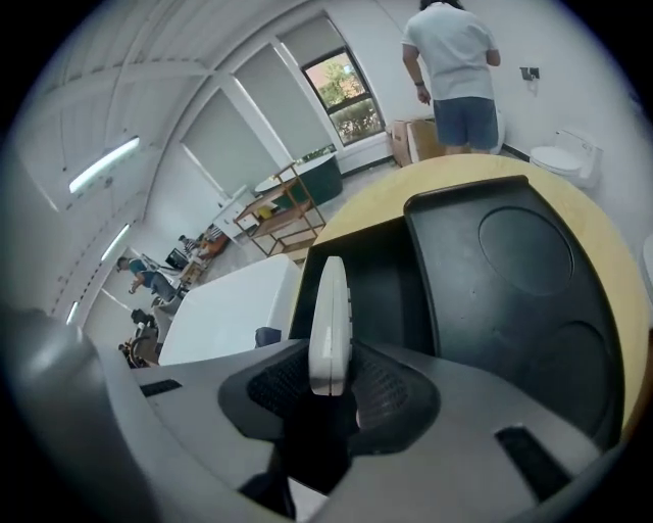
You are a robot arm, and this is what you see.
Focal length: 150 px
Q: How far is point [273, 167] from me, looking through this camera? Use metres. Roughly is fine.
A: ~2.7 m
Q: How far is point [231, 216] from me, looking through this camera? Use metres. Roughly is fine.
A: ~3.0 m
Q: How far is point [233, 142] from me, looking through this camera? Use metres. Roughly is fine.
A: ~2.3 m
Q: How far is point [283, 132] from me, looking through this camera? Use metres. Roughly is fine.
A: ~2.2 m
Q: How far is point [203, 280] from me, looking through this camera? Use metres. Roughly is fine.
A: ~3.4 m
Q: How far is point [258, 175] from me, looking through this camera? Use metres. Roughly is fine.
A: ~2.9 m
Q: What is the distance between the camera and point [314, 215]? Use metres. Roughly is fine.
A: ~2.2 m
